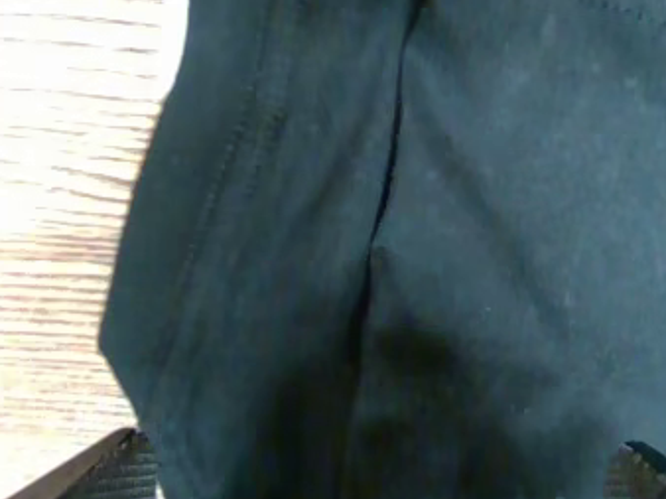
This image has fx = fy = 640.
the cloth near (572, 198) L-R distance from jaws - 47 mm to the right
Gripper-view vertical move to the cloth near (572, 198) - up
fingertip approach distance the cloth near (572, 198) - 77 mm
